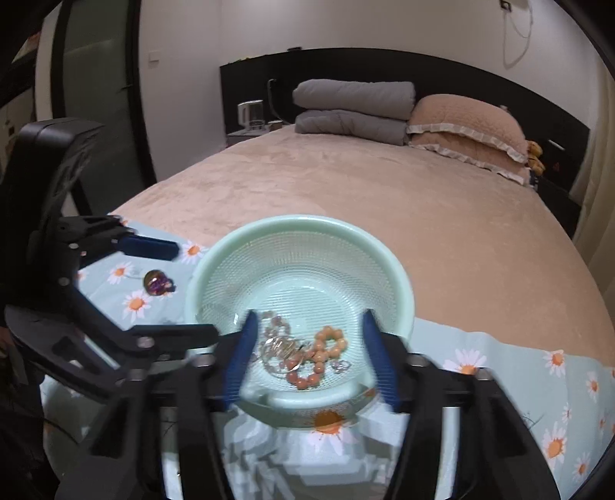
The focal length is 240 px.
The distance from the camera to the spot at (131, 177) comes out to 130cm.
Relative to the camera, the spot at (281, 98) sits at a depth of 150cm.
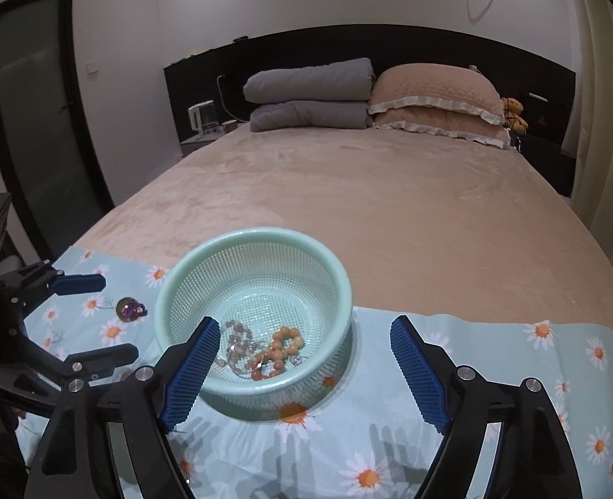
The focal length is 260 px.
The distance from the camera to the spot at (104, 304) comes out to 36cm.
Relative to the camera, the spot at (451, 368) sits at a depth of 8cm.
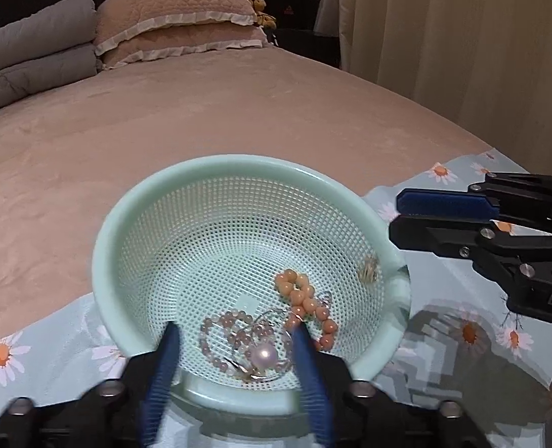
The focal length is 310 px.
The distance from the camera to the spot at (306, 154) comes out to 44cm.
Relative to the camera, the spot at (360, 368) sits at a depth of 14cm.
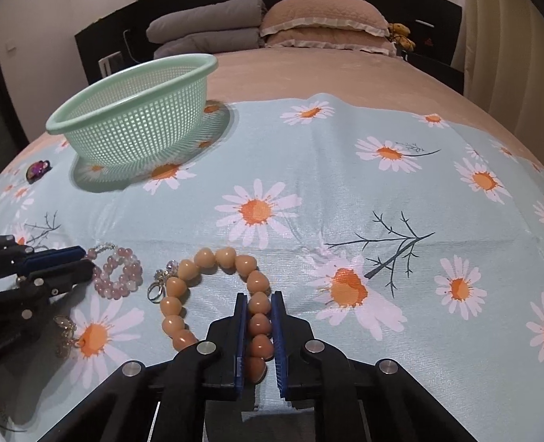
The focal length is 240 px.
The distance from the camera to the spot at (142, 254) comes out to 14cm.
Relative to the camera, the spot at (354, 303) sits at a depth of 11cm.
